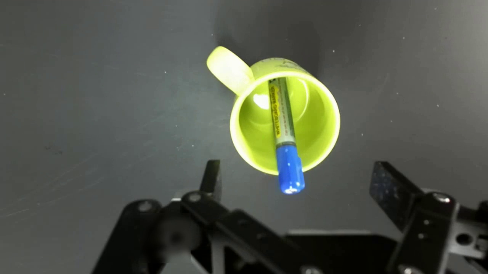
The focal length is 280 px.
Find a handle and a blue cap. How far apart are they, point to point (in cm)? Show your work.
Handle: pixel (229, 69), depth ≈ 23.0 cm
Blue cap: pixel (290, 172), depth ≈ 22.0 cm
Offset in the image plane ≈ 9.7 cm
Depth offset = 23.0 - 22.0 = 1.0 cm
Distance = √(offset in the image plane² + depth offset²) = √(9.7² + 1.0²) = 9.8 cm
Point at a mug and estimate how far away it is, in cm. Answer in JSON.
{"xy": [312, 101], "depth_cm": 28.3}
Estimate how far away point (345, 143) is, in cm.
33.2
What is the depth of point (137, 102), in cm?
31.4
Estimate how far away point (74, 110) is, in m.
0.318
